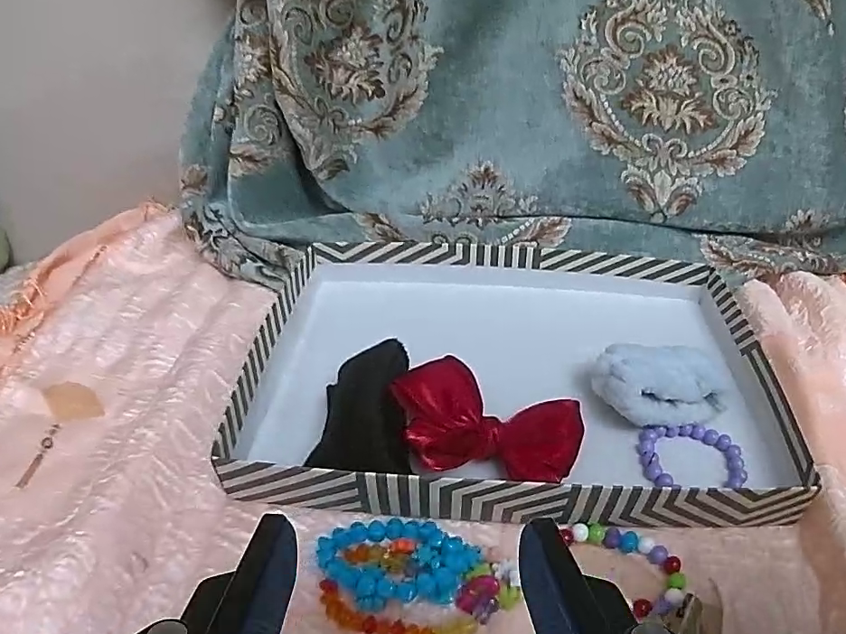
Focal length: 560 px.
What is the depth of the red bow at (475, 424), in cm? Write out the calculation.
Real size ~ 10.3 cm
Opposite edges: (395, 396), (574, 460)
Size in the image = sqrt((574 - 395)**2 + (460 - 396)**2) = 190 px
Depth = focal length * real size / size in the image = 560 * 10.3 / 190 = 30.4 cm
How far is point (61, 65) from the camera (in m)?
0.476
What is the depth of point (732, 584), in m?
0.237
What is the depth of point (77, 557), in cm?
23.6
